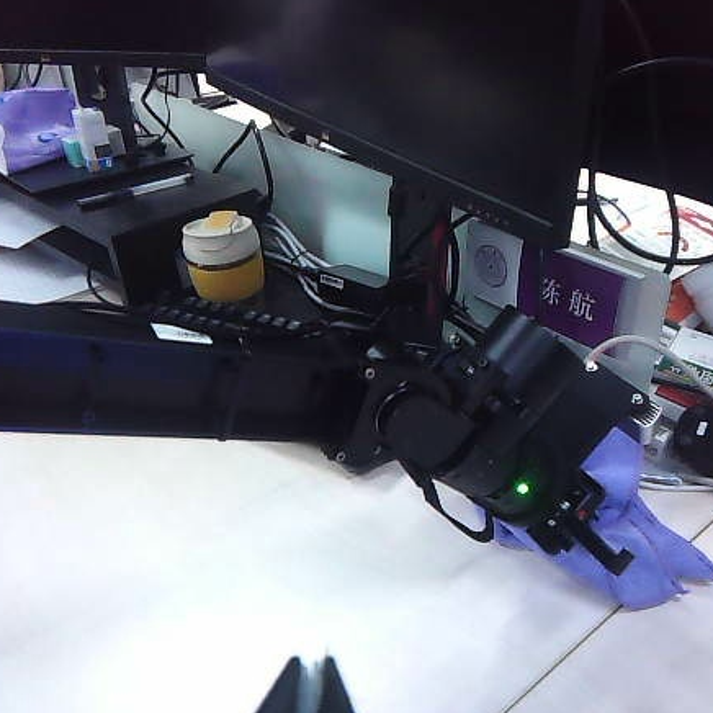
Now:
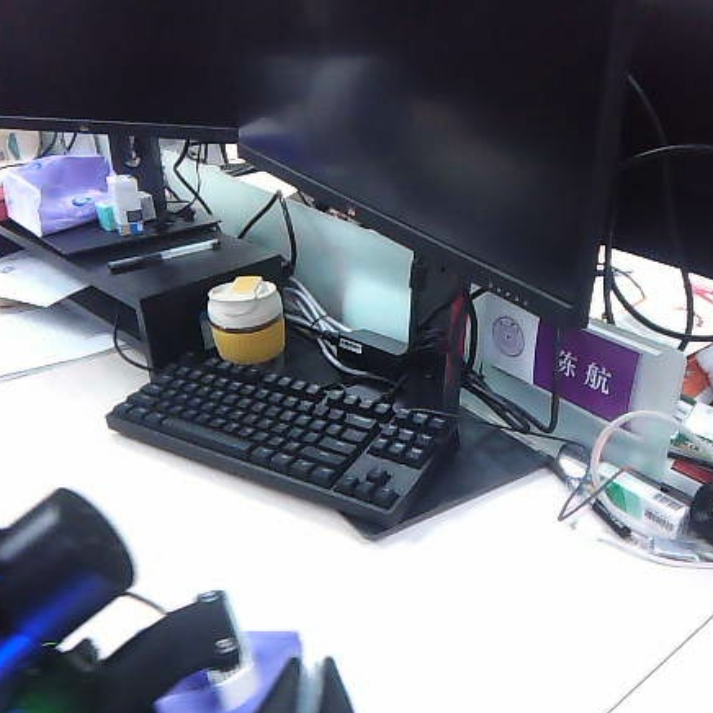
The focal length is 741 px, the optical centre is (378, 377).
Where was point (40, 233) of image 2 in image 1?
[5, 171]
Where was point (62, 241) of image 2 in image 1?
[29, 179]
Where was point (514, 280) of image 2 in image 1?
[493, 200]
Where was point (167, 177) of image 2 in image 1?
[136, 111]
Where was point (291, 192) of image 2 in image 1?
[266, 122]
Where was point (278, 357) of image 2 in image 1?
[258, 294]
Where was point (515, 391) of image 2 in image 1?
hidden
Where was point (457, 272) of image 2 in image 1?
[436, 196]
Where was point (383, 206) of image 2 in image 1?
[357, 129]
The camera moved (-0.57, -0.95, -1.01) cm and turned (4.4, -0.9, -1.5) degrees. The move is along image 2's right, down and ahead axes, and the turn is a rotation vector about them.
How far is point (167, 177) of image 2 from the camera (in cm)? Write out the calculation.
Same point in image 1: (136, 111)
Lens distortion: small
Without the rotation = (136, 111) rotated by (-4.4, 0.9, 1.5) degrees = (161, 169)
Parallax in y = 169 - 177 = -8 px, too small to triangulate
Estimated depth ≈ 113.4 cm
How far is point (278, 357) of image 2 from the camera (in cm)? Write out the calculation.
Same point in image 1: (258, 294)
Lens distortion: small
Without the rotation = (258, 294) rotated by (-4.4, 0.9, 1.5) degrees = (272, 348)
Parallax in y = 348 - 357 = -9 px, too small to triangulate
Estimated depth ≈ 88.8 cm
